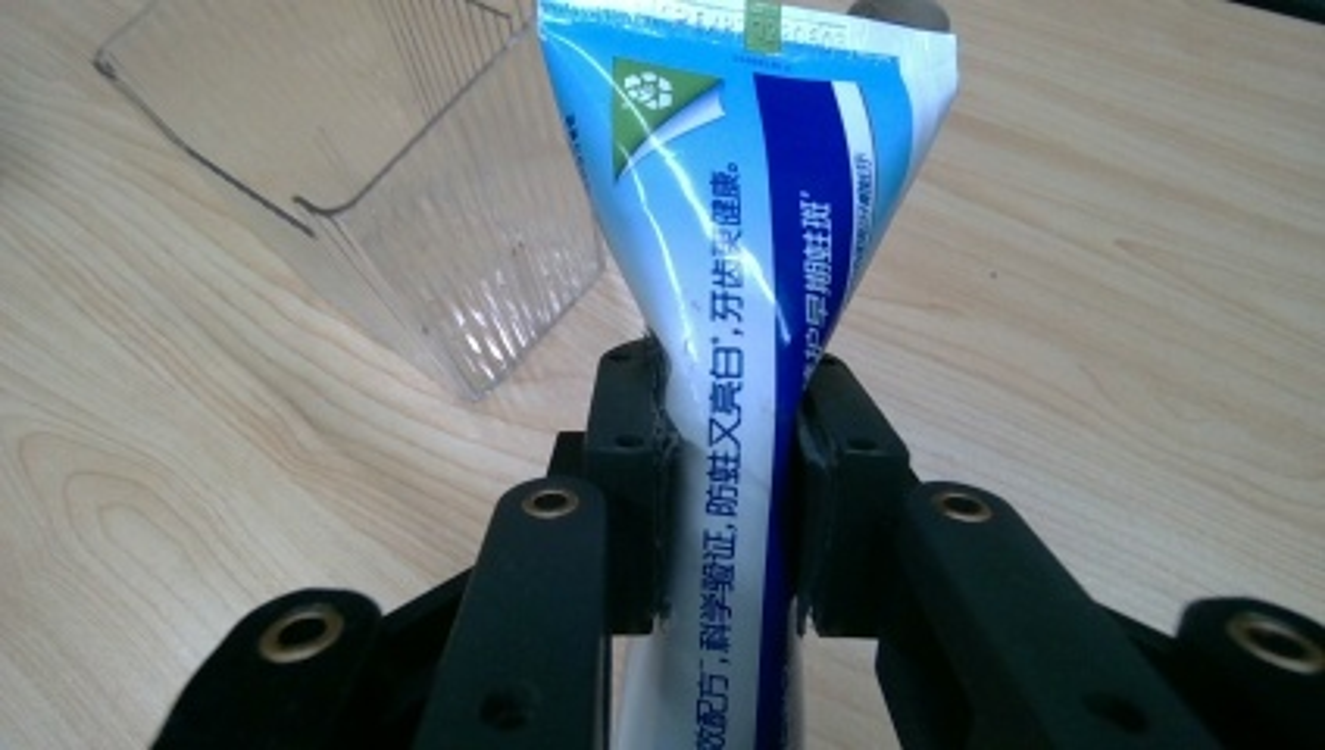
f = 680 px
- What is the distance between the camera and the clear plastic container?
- 16.0 centimeters
